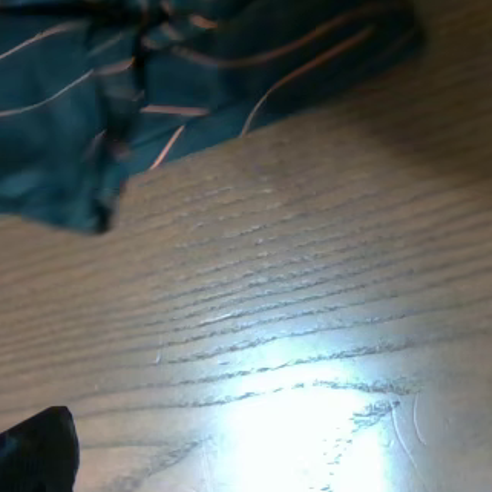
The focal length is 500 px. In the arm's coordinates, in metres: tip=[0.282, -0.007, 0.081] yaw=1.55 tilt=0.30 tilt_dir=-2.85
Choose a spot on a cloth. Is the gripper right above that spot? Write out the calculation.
Cloth: pixel (14, 97)
Where the gripper would land: (336, 321)
Error right in the picture: about -0.122 m
Error up in the picture: about 0.083 m
Picture right, in the arm's axes = (cos(yaw), sin(yaw)) = (cos(1.55), sin(1.55)) = (0.021, 1.000)
Picture up, in the arm's axes = (-sin(yaw), cos(yaw)) = (-1.000, 0.021)
Move = error right * picture right + error up * picture up = -0.122 * (0.021, 1.000) + 0.083 * (-1.000, 0.021) = (-0.086, -0.120) m
New position = tip + move = (0.282, -0.007) + (-0.086, -0.120) = (0.196, -0.127) m
Distance to move = sqrt((-0.086)^2 + (-0.120)^2) = 0.148 m
Lined up (within 0.02 m)? 0.148 >= 0.02, so no
